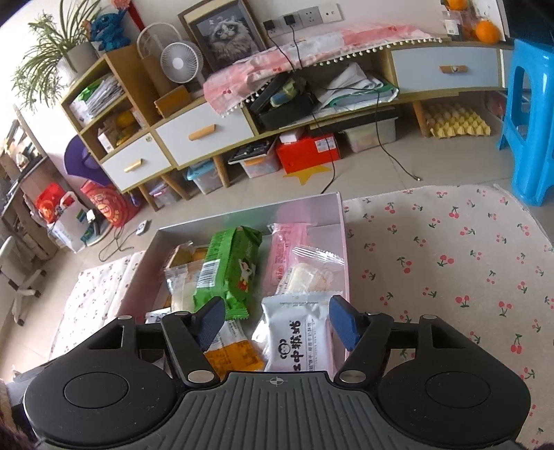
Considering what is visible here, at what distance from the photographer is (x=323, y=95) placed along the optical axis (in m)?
0.795

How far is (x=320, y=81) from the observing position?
0.821m

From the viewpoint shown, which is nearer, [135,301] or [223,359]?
[223,359]

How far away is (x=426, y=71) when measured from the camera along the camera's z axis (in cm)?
63.3

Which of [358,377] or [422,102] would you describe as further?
[422,102]

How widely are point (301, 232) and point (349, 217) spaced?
0.066 meters

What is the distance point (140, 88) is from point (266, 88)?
53.2 cm

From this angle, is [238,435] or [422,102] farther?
[422,102]

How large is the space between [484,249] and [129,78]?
3.809 ft

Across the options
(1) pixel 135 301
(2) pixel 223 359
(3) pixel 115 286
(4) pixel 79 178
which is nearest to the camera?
(2) pixel 223 359

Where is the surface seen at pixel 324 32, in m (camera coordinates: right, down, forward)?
(0.187, -0.823, 0.774)

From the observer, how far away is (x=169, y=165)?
3.325ft

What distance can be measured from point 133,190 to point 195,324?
135.8 centimetres

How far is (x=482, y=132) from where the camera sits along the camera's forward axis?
731 millimetres

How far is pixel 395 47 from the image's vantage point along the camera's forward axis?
59.7cm

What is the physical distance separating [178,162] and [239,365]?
99.3 centimetres

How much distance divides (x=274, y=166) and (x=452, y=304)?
0.938m

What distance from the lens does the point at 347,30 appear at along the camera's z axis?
0.655m

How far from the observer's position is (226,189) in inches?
43.74

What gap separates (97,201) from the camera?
1218 millimetres

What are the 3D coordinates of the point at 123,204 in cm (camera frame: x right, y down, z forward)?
(-88.1, -19.4, 128.0)

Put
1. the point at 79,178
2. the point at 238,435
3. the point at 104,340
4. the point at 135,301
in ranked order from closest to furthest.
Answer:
the point at 238,435 → the point at 104,340 → the point at 135,301 → the point at 79,178

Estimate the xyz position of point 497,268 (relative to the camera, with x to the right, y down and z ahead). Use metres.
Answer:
(0.204, 0.028, 0.175)
